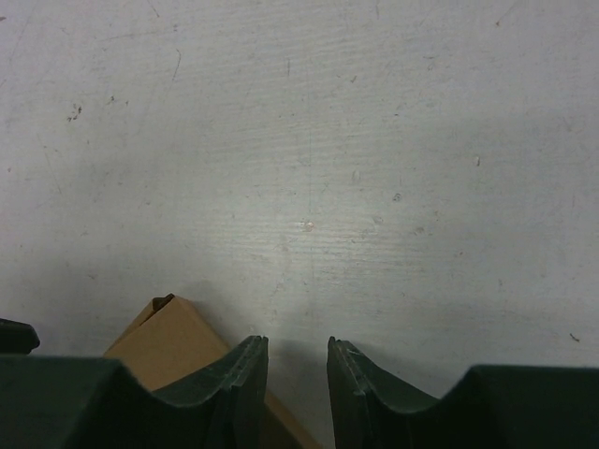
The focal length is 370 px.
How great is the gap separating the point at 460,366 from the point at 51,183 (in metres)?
0.24

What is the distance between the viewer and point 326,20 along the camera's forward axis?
0.637 ft

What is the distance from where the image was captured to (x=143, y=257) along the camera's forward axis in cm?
19.4

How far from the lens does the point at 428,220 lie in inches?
6.39

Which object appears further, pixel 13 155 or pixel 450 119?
pixel 13 155

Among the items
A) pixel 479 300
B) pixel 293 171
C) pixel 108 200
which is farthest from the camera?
pixel 108 200

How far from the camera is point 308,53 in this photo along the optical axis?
0.633ft

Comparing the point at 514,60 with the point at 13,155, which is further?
the point at 13,155

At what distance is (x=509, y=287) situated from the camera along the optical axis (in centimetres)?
14.9

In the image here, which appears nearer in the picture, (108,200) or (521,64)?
(521,64)

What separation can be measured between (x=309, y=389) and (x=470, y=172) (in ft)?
0.39

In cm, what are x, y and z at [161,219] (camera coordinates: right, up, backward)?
(-7.2, 0.2, -19.6)

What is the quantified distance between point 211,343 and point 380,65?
0.15m

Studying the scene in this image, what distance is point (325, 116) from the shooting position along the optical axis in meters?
0.18

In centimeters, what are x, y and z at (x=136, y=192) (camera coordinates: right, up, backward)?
(-8.9, 1.7, -20.3)

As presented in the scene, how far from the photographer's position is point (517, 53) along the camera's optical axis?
0.546ft

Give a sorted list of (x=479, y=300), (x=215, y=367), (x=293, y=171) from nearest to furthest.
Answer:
(x=215, y=367) < (x=479, y=300) < (x=293, y=171)

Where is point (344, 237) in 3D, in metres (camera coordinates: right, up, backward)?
(0.022, -0.006, -0.170)

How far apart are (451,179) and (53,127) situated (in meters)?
0.23

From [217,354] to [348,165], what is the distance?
0.10 metres

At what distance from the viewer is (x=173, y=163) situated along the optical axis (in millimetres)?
201

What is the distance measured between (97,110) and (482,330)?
0.24 meters

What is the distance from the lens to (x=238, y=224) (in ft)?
0.60
